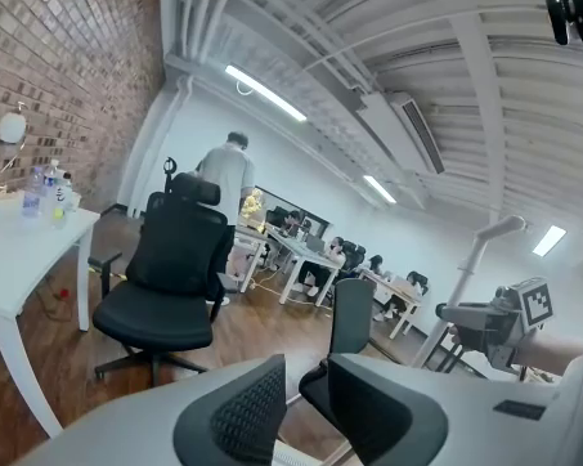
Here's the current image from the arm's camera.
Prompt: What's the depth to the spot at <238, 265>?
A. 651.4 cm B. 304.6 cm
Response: B.

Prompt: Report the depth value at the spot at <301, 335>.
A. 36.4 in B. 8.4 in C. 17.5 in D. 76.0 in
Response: D.

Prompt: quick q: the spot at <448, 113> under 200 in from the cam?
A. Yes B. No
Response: A.

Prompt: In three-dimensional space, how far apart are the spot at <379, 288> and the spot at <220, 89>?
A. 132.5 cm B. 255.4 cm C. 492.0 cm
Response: C.

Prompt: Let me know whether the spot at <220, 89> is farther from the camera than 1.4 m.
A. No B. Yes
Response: B.

